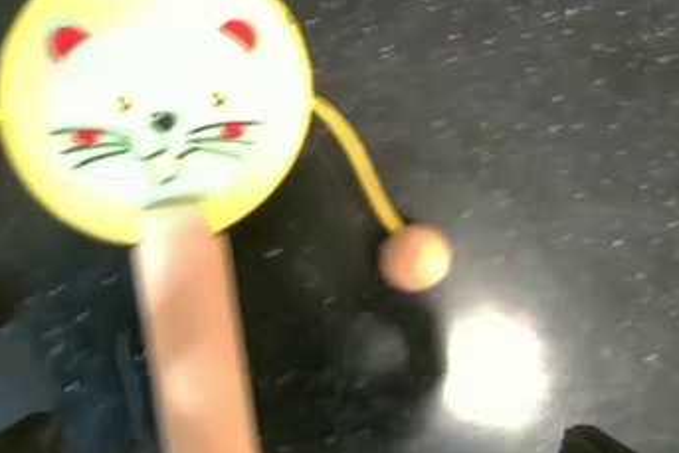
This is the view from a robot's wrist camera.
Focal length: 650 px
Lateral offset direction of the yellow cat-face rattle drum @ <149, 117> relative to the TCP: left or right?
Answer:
left
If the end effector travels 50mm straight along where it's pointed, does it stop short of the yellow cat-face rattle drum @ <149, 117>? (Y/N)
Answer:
N
